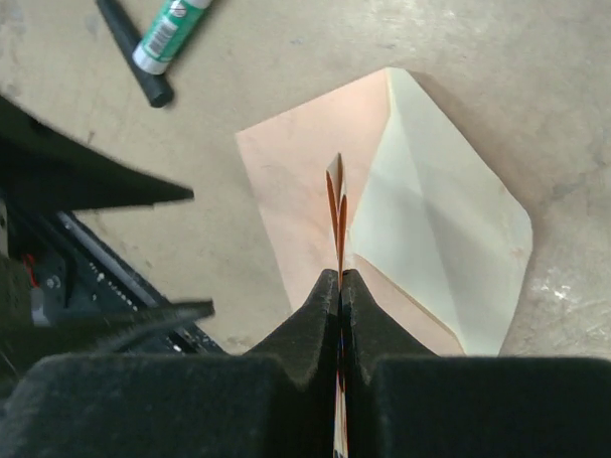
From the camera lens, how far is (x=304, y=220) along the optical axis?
26.6 centimetres

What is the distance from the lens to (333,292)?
0.438 feet

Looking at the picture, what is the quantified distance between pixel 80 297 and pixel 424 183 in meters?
0.388

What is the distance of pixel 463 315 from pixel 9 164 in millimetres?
211

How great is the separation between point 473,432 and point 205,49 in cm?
28.4

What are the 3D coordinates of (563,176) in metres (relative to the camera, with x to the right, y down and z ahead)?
(0.109, -0.022, 0.175)

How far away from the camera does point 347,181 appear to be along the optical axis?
0.788ft

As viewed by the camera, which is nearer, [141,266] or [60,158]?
[60,158]

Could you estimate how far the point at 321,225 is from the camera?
0.260m

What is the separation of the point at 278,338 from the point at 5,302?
5.73 inches

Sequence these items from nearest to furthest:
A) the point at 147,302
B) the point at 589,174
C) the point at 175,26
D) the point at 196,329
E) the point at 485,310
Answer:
the point at 589,174 < the point at 485,310 < the point at 175,26 < the point at 196,329 < the point at 147,302

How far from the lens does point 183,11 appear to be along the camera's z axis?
25.6 cm

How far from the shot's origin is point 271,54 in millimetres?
247

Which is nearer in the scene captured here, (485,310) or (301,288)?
(485,310)

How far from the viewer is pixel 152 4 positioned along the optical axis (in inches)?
11.49

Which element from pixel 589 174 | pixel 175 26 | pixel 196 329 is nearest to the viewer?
pixel 589 174

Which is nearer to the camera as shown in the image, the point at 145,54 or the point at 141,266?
the point at 145,54

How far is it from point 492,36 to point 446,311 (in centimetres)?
13.4

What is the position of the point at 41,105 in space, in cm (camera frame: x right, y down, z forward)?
(-23.6, -11.1, 41.3)

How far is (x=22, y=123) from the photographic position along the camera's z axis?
0.557 ft

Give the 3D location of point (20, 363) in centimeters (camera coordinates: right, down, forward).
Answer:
(-8.9, 4.2, 14.4)

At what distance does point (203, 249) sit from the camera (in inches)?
13.15

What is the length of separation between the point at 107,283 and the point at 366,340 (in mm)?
394
